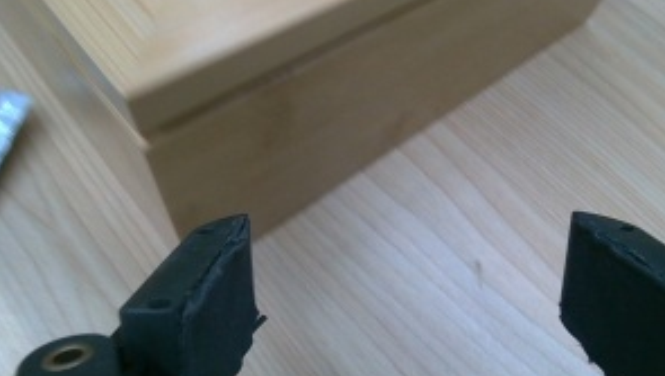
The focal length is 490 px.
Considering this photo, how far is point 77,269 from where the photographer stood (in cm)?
15.8

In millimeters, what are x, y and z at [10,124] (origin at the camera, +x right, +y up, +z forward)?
(-106, 21, 169)

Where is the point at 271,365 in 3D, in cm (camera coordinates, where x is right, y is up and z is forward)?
(-1.8, -5.4, 14.8)

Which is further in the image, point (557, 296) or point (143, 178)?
point (557, 296)

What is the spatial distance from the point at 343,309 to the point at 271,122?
0.070 metres

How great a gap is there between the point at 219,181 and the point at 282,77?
0.103ft

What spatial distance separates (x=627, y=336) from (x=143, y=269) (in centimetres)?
13.7

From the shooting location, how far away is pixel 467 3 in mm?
144

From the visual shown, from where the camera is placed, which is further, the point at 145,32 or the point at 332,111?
the point at 332,111

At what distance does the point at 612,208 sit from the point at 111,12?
18.6 cm

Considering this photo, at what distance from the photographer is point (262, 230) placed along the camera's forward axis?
0.165m

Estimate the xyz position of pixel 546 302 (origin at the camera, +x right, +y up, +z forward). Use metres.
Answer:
(0.076, -0.041, 0.167)

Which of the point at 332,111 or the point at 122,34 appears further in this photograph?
the point at 332,111

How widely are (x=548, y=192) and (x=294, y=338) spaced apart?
115mm

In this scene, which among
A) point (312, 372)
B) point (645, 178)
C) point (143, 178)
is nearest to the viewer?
point (143, 178)

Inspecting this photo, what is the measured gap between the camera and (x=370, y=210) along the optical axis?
7.04 inches

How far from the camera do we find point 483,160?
0.642 feet

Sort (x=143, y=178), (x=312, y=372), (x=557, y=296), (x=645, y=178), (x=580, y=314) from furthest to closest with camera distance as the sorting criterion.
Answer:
1. (x=645, y=178)
2. (x=557, y=296)
3. (x=312, y=372)
4. (x=143, y=178)
5. (x=580, y=314)

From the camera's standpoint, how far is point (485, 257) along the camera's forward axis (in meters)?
0.173

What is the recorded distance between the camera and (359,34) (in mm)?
119

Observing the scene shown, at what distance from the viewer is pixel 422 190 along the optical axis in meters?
0.185

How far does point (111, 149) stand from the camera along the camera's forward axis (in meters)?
0.144

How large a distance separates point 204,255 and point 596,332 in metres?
0.070
